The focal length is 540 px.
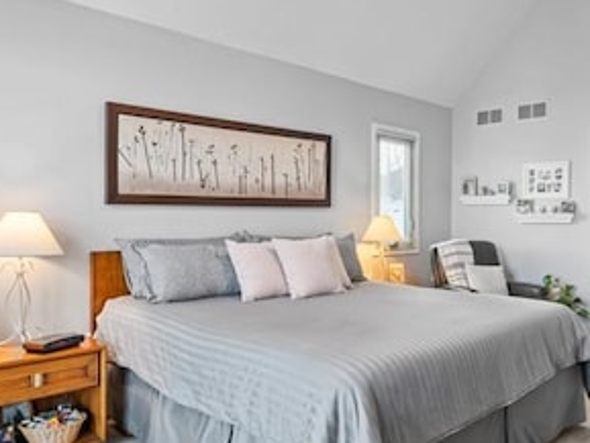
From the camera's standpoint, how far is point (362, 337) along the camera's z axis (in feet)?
7.14

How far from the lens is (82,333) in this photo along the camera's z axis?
328 cm

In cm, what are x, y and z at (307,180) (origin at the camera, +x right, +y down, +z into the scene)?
(13, -34, 449)

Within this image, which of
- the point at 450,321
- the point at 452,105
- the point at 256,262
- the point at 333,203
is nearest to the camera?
the point at 450,321

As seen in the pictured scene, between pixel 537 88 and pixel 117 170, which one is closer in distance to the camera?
pixel 117 170

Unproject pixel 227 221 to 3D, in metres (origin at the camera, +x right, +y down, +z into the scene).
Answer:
(-0.46, 0.00, 4.02)

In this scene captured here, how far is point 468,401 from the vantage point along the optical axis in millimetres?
2099

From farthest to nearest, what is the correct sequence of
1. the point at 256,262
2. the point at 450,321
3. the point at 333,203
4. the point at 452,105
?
the point at 452,105
the point at 333,203
the point at 256,262
the point at 450,321

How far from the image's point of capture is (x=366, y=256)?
4792 millimetres

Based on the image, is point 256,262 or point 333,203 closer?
point 256,262

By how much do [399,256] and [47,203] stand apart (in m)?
3.22

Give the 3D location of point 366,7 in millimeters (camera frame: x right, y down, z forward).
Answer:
(584, -1685, 4206)

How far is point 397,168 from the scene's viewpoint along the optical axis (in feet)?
17.7

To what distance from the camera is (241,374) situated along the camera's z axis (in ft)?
7.01

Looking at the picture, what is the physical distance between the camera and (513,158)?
17.3 ft

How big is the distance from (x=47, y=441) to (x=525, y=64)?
4958mm

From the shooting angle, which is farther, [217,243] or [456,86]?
[456,86]

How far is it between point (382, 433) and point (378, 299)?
1.48m

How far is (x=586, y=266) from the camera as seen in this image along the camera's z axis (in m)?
4.69

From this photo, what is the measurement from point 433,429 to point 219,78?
289cm

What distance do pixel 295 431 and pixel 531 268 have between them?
13.2ft

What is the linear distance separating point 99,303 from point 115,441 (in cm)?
80

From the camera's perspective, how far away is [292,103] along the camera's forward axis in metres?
4.42
